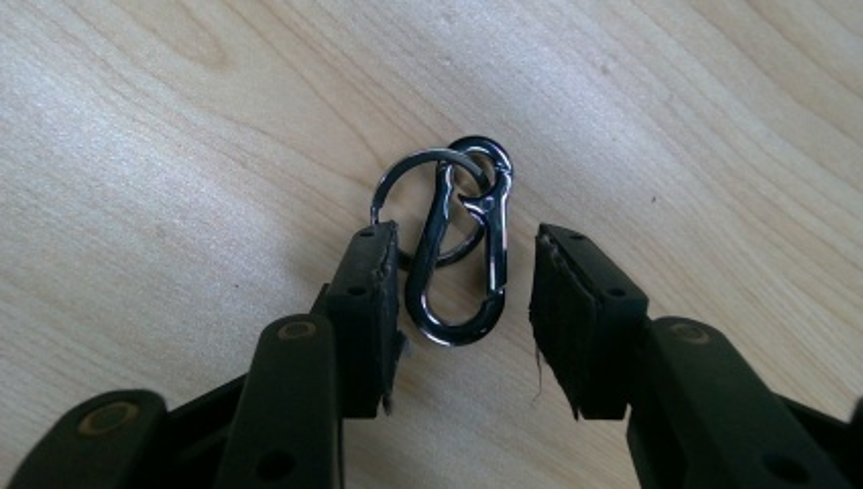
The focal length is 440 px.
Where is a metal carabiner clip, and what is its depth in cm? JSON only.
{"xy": [487, 206], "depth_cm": 10.2}
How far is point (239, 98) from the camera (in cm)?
9.9
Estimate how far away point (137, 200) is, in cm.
9.9
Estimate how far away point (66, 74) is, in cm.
9.2
